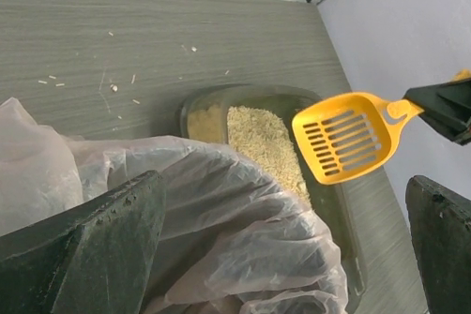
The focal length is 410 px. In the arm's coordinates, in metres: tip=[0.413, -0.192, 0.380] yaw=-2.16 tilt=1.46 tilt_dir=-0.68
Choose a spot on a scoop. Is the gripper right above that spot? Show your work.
Scoop: pixel (347, 127)
Spot straight below the gripper: (28, 297)
Gap right in the picture ≈ 0.255 m
Gap up in the picture ≈ 0.208 m
Picture right, in the arm's axes = (cos(yaw), sin(yaw)) = (cos(-2.16), sin(-2.16)) = (-0.556, -0.831)
Picture up, in the arm's axes = (-sin(yaw), cos(yaw)) = (0.831, -0.556)
Move = gap right · picture right + gap up · picture up = 0.255 · (-0.556, -0.831) + 0.208 · (0.831, -0.556) = (0.031, -0.328) m
New position = tip + move = (0.413, -0.192) + (0.031, -0.328) = (0.444, -0.520) m
Distance to move = √(0.031² + (-0.328)²) = 0.329 m
Lined up (within 0.02 m)? 0.329 ≥ 0.02, so no
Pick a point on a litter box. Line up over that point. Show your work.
Litter box: pixel (228, 94)
Spot straight below the gripper: (28, 297)
Gap right in the picture ≈ 0.121 m
Gap up in the picture ≈ 0.233 m
Picture right, in the arm's axes = (cos(yaw), sin(yaw)) = (cos(-2.16), sin(-2.16)) = (-0.556, -0.831)
Picture up, in the arm's axes = (-sin(yaw), cos(yaw)) = (0.831, -0.556)
Move = gap right · picture right + gap up · picture up = 0.121 · (-0.556, -0.831) + 0.233 · (0.831, -0.556) = (0.126, -0.230) m
New position = tip + move = (0.413, -0.192) + (0.126, -0.230) = (0.539, -0.422) m
Distance to move = √(0.126² + (-0.230)²) = 0.262 m
Lined up before the move (within 0.02 m)? 0.262 ≥ 0.02, so no
